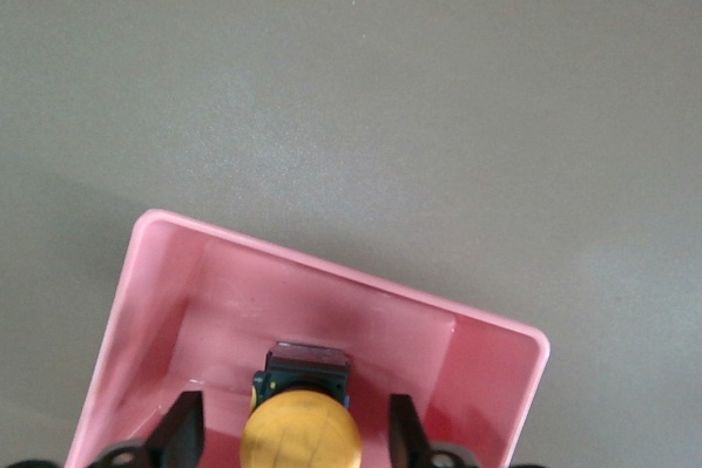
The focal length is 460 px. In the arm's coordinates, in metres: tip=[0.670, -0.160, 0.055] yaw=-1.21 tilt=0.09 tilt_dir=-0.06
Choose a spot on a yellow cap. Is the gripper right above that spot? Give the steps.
Yellow cap: at (301, 450)
Going straight down, the gripper lands at: (299, 415)
Gap right in the image ≈ 0.001 m
Gap up in the image ≈ -0.001 m
Image right, in the arm's axes = (cos(yaw), sin(yaw)) = (cos(-1.21), sin(-1.21)) = (0.353, -0.936)
Image up, in the arm's axes = (-sin(yaw), cos(yaw)) = (0.936, 0.353)
Move = gap right * image right + gap up * image up = 0.001 * (0.353, -0.936) + (-0.001) * (0.936, 0.353) = (-0.001, -0.001) m
Goal = tip + move = (0.670, -0.160) + (-0.001, -0.001) = (0.669, -0.161) m
Length of the move = sqrt((-0.001)^2 + (-0.001)^2) = 0.001 m
Lined up (within 0.02 m)? 0.001 < 0.02, so yes
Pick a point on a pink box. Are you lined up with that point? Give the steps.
Pink box: at (207, 296)
Going straight down, the gripper lands at: (299, 415)
Gap right in the image ≈ -0.045 m
Gap up in the image ≈ 0.037 m
Image right, in the arm's axes = (cos(yaw), sin(yaw)) = (cos(-1.21), sin(-1.21)) = (0.353, -0.936)
Image up, in the arm's axes = (-sin(yaw), cos(yaw)) = (0.936, 0.353)
Move = gap right * image right + gap up * image up = -0.045 * (0.353, -0.936) + 0.037 * (0.936, 0.353) = (0.019, 0.055) m
Goal = tip + move = (0.670, -0.160) + (0.019, 0.055) = (0.689, -0.105) m
Length of the move = sqrt(0.019^2 + 0.055^2) = 0.058 m
Lined up (within 0.02 m)? 0.058 >= 0.02, so no
